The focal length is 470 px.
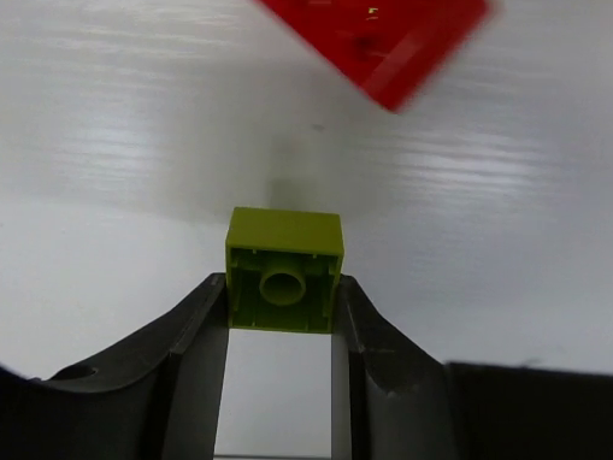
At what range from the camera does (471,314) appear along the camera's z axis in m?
0.196

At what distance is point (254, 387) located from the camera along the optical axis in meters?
0.216

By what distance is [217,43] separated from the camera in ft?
0.445

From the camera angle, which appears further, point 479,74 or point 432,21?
point 479,74

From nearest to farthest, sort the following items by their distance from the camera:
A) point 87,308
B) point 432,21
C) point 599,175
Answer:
point 432,21 < point 599,175 < point 87,308

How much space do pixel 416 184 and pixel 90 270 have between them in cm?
12.4

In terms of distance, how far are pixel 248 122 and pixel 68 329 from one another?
120 millimetres

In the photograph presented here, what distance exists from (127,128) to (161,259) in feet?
0.169

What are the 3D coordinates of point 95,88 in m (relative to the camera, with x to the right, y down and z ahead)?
(-0.064, -0.043, 0.141)

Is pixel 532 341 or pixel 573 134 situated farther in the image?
pixel 532 341

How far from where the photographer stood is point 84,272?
17.8 cm

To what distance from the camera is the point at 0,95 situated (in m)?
0.141

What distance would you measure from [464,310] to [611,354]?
76 mm

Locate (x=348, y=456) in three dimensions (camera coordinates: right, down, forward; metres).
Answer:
(0.007, 0.037, 0.076)

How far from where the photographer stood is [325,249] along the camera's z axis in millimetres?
129

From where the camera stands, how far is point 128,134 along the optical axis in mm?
149

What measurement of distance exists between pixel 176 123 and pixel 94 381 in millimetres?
100

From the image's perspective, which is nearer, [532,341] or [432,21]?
[432,21]

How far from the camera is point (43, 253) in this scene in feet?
0.565

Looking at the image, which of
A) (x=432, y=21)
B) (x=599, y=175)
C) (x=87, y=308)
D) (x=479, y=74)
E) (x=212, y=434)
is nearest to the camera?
(x=432, y=21)

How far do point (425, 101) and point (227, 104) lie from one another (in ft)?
0.201

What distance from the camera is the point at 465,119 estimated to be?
0.151 meters

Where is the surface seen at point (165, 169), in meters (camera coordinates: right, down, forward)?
(-0.047, -0.020, 0.156)
